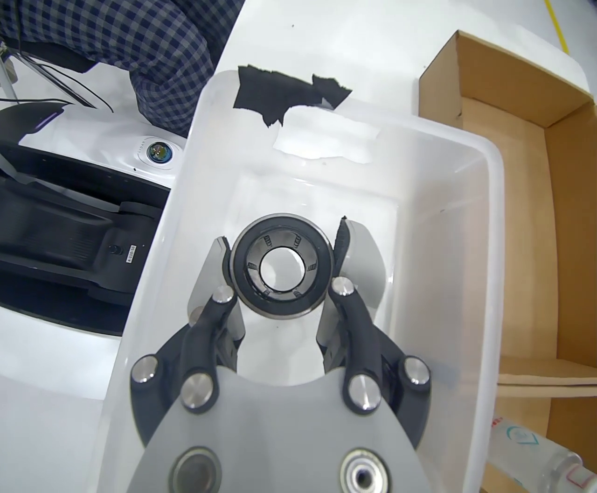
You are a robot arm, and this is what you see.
How far away from the viewer does point (396, 323) sit, in cm? A rough figure will do. Don't use digits.
twenty centimetres
How far away from the viewer does point (296, 336) sit, in cm? A rough figure will do. Don't use digits.
twenty centimetres
How far away from the viewer does point (395, 95) sit, in cm? A rough figure will do. Don't use digits.
twenty-six centimetres
How far away from the viewer does point (64, 417) sit, in cm? A rough figure will do. Don't use digits.
thirty-eight centimetres
How far away from the viewer does point (459, 76) sit, in cm? A rough figure will do. Don't use digits.
nineteen centimetres
How far away from the viewer does point (363, 197) sit, in cm? A rough figure will do. Don't use digits.
twenty-three centimetres
What is the direct line distance between point (363, 197) and point (296, 336), in cm? A rough figure will do. Don't use digits.
fifteen centimetres
What's the depth to point (76, 174), in cm? A rough figure will do. Don't use digits.
forty-five centimetres
